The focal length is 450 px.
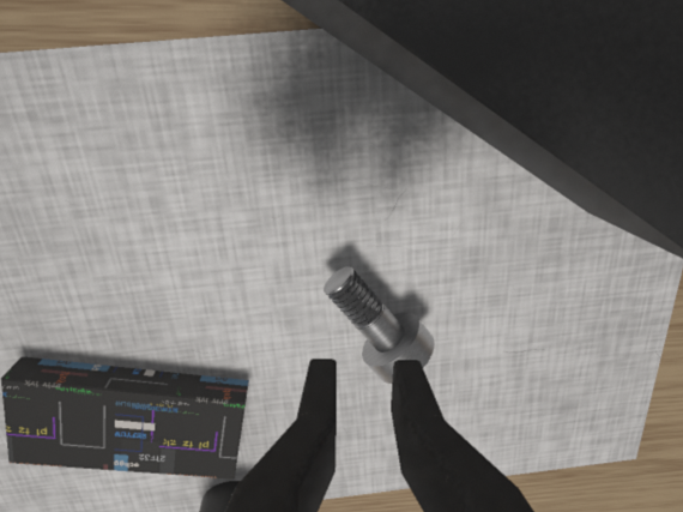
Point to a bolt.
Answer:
(379, 325)

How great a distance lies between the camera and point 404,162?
231 mm

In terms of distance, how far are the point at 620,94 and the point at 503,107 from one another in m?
0.04

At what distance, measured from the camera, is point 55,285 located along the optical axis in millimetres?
238

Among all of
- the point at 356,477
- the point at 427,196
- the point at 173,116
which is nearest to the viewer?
the point at 173,116

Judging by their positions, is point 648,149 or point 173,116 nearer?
point 648,149

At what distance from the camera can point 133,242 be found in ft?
0.77

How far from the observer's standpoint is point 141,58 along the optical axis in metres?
0.20

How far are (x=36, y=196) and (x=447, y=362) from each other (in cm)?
24.3

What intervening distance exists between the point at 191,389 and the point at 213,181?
0.386ft

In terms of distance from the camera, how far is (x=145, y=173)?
221 mm

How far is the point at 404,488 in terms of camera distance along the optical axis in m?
0.32

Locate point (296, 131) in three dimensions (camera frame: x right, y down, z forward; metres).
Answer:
(-0.022, -0.061, 0.220)

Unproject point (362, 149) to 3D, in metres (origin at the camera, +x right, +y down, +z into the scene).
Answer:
(0.010, -0.053, 0.226)

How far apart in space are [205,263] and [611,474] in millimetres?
328

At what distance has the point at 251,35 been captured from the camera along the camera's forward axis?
20.3 cm

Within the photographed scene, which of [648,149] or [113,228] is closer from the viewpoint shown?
[648,149]

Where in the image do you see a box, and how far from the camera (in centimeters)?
[560,79], 13.6 centimeters

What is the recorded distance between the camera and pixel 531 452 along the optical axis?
316 mm
